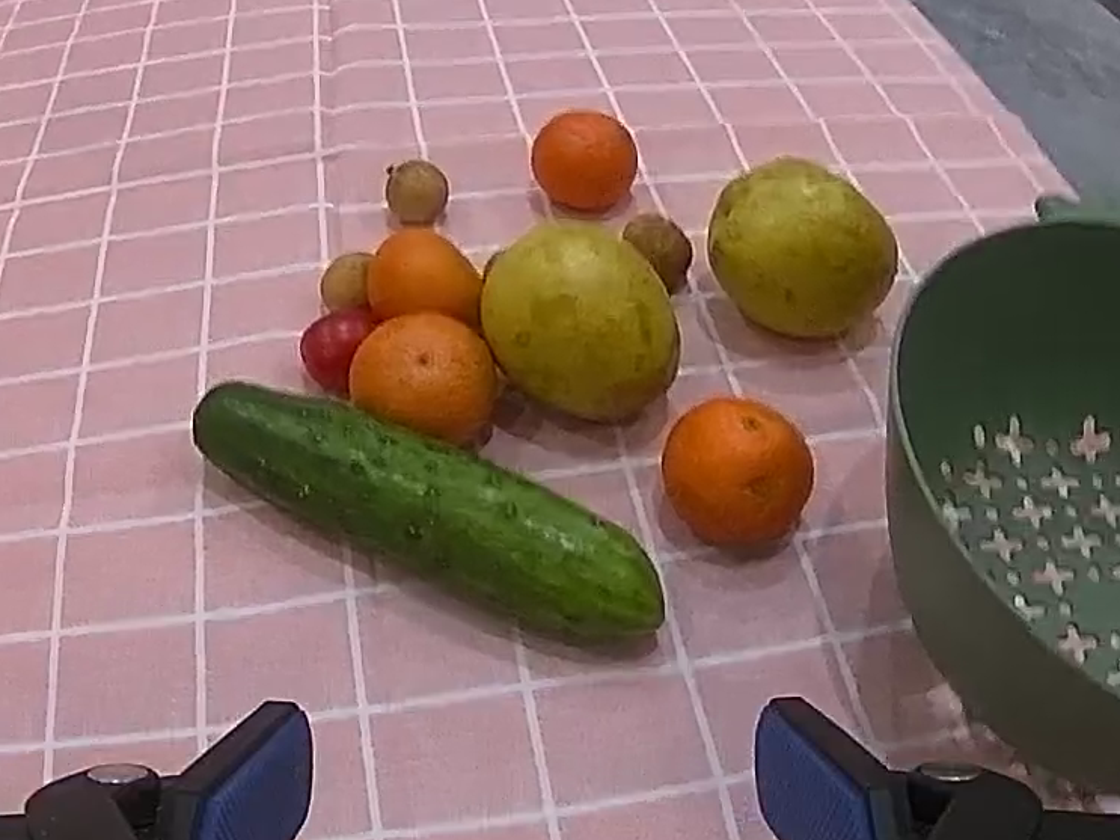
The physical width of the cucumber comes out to 36 mm.
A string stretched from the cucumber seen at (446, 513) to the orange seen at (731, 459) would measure 86 mm.
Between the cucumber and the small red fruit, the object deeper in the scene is the small red fruit.
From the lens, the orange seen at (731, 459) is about 329 mm away.
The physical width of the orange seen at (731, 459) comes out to 46 mm.
